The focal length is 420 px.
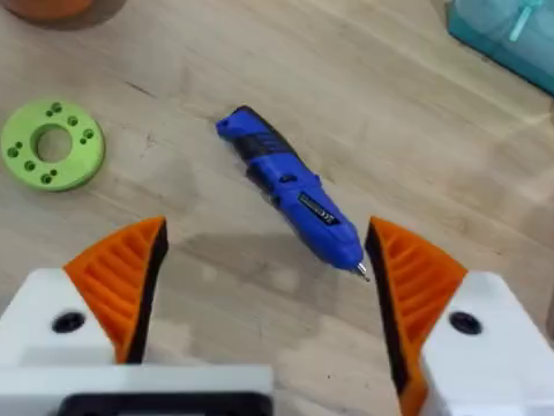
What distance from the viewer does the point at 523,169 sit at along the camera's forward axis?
21.31 inches

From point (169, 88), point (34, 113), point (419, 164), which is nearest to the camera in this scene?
point (34, 113)

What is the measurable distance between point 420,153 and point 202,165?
0.257 metres

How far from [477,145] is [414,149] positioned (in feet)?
0.279

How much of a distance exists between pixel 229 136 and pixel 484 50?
0.345 metres

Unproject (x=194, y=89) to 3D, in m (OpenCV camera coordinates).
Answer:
(-0.089, -0.127, 0.446)

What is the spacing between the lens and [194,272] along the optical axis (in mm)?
431

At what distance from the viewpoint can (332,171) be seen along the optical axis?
0.478 meters

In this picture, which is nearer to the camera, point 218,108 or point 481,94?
point 218,108

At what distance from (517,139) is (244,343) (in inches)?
16.46

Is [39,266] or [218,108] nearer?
[39,266]

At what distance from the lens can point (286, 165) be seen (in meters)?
0.422

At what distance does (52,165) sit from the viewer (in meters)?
0.386

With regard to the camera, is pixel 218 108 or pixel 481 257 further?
pixel 481 257

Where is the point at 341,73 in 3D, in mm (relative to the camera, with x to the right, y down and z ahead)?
(74, -156, 491)

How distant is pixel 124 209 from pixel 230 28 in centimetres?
22.9

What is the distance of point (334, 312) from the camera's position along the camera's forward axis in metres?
0.464

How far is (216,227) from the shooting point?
0.440 metres

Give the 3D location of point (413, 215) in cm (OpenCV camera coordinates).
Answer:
(15.8, 0.9, 49.8)

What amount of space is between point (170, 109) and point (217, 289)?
0.640 ft

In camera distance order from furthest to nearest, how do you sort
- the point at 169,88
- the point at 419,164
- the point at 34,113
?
the point at 419,164 > the point at 169,88 > the point at 34,113

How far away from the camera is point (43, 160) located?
0.400 m

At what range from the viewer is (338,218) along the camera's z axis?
0.425 m
